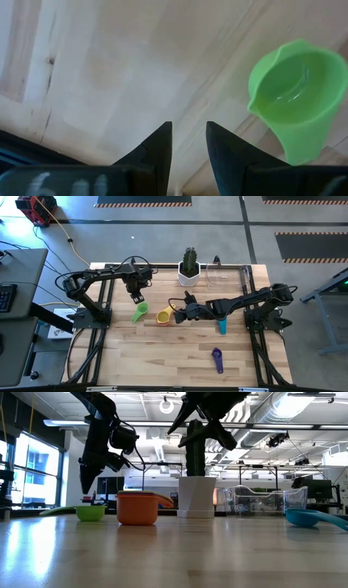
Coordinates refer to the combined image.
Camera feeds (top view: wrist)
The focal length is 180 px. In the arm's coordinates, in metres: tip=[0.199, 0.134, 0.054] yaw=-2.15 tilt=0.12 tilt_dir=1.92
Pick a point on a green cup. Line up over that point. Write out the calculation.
Green cup: pixel (296, 98)
Going straight down, the gripper lands at: (190, 88)
Gap right in the picture ≈ 0.095 m
Gap up in the picture ≈ -0.002 m
Picture right, in the arm's axes = (cos(yaw), sin(yaw)) = (cos(-2.15), sin(-2.15)) = (-0.547, -0.837)
Picture up, in the arm's axes = (-sin(yaw), cos(yaw)) = (0.837, -0.547)
Move = gap right * picture right + gap up * picture up = 0.095 * (-0.547, -0.837) + (-0.002) * (0.837, -0.547) = (-0.054, -0.078) m
Target = tip + move = (0.199, 0.134) + (-0.054, -0.078) = (0.145, 0.056) m
Length of the move = sqrt((-0.054)^2 + (-0.078)^2) = 0.095 m
Lined up before moving (within 0.02 m)? 0.095 >= 0.02, so no
